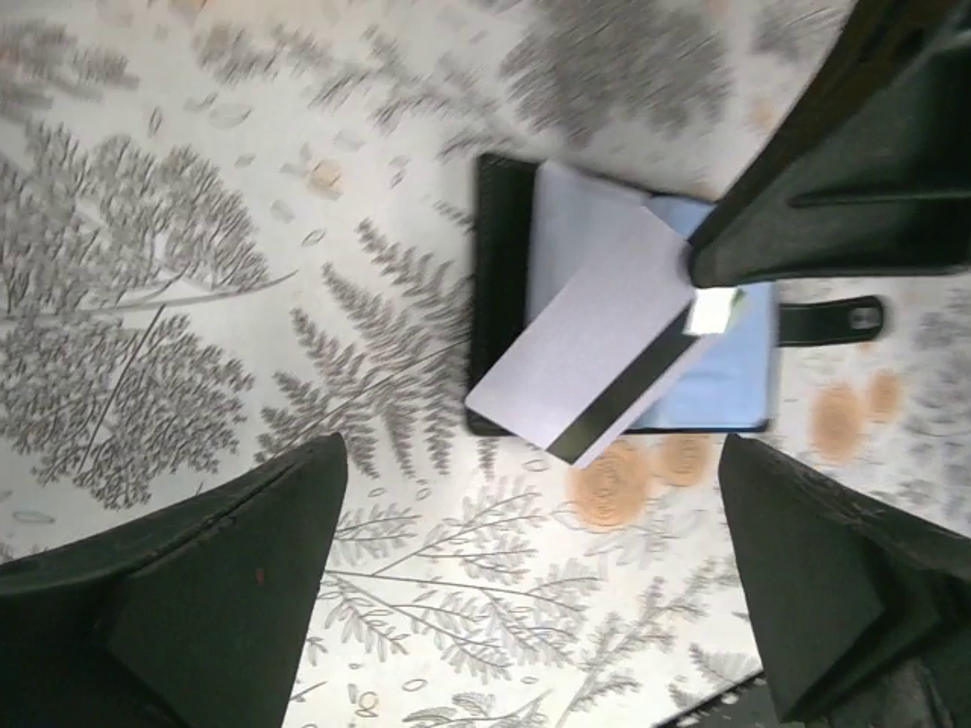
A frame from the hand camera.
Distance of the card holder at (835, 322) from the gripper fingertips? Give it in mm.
217

